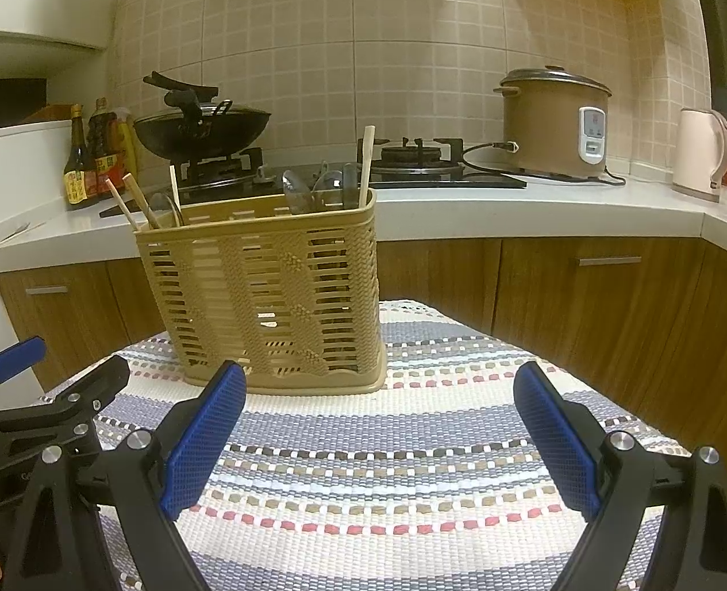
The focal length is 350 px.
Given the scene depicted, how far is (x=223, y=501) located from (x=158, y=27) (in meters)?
1.205

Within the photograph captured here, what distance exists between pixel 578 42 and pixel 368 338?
1177 mm

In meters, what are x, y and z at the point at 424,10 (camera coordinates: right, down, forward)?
(0.162, -0.792, 0.741)

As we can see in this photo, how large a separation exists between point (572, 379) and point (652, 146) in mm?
1088

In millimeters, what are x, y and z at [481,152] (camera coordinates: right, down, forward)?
(331, -401, 897)

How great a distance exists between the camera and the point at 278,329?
248 millimetres

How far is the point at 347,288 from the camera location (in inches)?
9.21

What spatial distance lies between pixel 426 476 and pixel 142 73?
1.216 m

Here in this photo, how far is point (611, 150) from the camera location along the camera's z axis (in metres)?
0.907

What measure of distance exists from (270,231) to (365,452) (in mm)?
155

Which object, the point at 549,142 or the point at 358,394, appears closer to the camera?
the point at 358,394

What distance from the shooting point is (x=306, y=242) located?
215mm

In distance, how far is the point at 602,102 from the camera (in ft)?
1.784

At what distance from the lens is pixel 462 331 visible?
0.329m

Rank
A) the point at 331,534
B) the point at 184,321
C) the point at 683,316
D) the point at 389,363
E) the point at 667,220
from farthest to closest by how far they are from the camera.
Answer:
the point at 683,316 → the point at 667,220 → the point at 389,363 → the point at 184,321 → the point at 331,534

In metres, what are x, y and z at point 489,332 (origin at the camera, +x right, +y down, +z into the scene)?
(0.190, 0.058, 0.510)

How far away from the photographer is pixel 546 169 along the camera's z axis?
641mm

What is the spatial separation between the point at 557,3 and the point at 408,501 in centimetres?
128.7

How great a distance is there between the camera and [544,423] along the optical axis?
80 millimetres

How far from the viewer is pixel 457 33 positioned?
77.1 cm

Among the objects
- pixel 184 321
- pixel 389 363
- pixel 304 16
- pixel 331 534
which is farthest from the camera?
pixel 304 16

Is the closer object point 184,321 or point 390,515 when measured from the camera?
point 390,515

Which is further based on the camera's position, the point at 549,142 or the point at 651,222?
the point at 549,142
